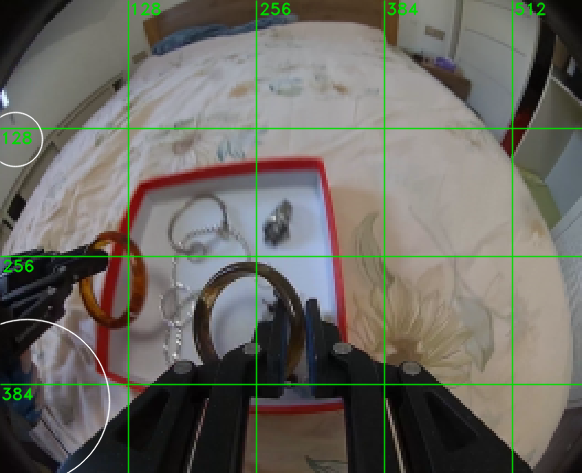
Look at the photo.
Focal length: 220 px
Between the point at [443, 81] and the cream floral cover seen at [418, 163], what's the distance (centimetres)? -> 146
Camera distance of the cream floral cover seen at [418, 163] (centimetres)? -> 23
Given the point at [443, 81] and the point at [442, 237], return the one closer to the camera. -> point at [442, 237]
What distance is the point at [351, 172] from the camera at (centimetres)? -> 23
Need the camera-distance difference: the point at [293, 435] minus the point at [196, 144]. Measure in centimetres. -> -16
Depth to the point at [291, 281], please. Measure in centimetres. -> 18
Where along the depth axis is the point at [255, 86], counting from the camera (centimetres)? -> 38
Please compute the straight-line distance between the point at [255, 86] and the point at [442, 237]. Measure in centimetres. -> 45
